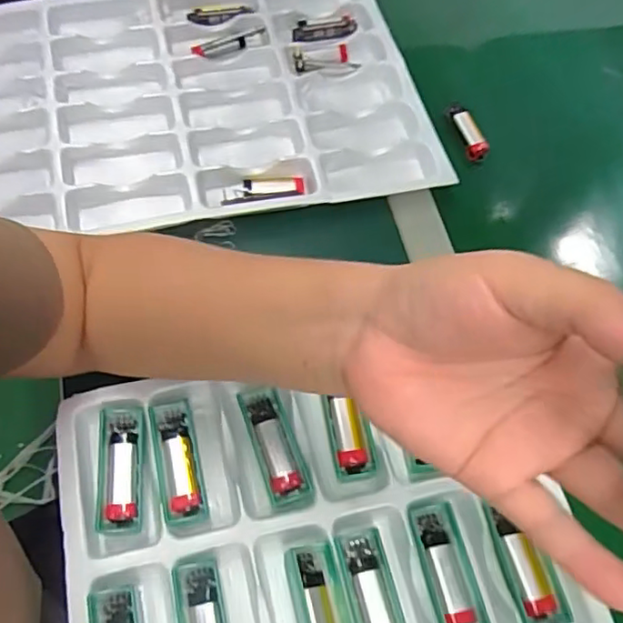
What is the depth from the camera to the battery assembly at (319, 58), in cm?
60.3
